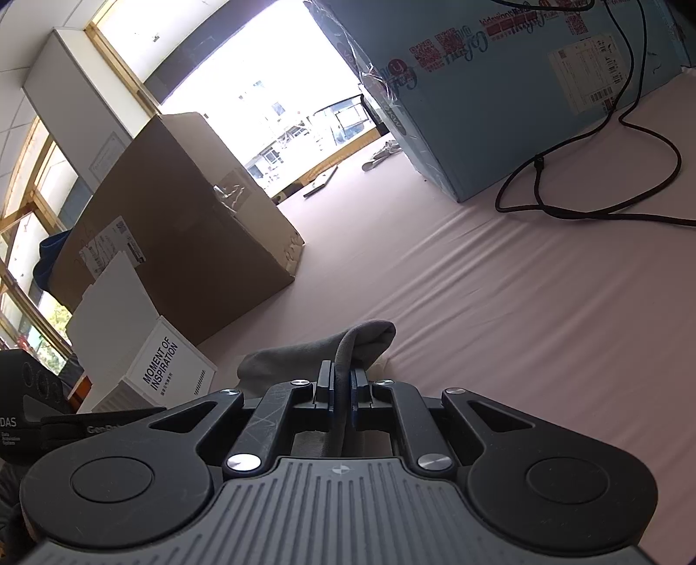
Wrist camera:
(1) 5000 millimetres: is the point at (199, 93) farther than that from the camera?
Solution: Nope.
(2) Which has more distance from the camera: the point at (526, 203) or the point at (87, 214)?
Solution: The point at (87, 214).
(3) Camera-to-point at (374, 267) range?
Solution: 328 millimetres.
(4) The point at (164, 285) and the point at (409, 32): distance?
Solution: 448 millimetres.
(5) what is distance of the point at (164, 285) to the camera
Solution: 433 millimetres.
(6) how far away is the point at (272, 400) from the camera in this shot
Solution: 86 millimetres.
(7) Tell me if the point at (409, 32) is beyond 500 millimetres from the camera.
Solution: Nope.
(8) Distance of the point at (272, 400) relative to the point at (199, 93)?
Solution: 3821 millimetres.
